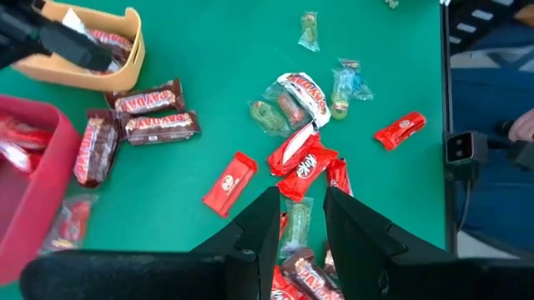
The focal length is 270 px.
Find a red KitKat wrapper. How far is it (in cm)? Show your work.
Position in the image: (225, 192)
Endpoints: (213, 209), (251, 158)
Span in the image = √((251 - 213)² + (209 - 158)²) = 64 px
True span ≈ 8.2 cm
Distance from the camera = focal length × true span / span in the image = 270 × 8.2 / 64 = 34.6 cm
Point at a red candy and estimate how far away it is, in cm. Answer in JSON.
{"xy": [294, 186], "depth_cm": 35.0}
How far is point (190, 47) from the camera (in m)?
0.398
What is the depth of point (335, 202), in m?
0.089
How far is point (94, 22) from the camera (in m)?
0.356
